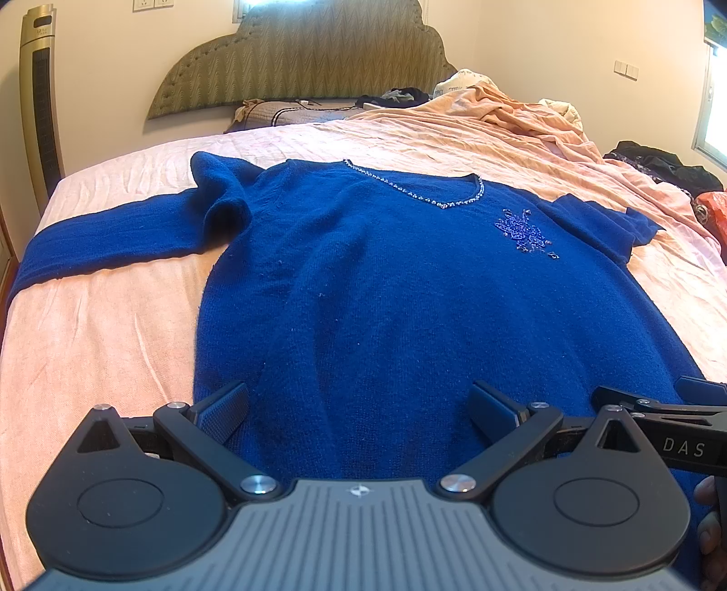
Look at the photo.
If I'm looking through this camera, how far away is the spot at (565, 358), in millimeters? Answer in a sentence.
Looking through the camera, the spot at (565, 358) is about 179 mm away.
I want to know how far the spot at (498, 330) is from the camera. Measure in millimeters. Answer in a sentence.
Measured from the camera, the spot at (498, 330) is 189 mm away.
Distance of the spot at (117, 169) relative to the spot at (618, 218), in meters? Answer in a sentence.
The vector from the spot at (618, 218) to the spot at (117, 169) has a length of 0.775 m.
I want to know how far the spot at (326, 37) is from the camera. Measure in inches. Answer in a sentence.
The depth of the spot at (326, 37) is 49.7 in.
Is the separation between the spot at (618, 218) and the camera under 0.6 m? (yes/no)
yes
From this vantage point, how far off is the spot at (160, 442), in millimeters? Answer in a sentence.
Measured from the camera, the spot at (160, 442) is 82 mm away.
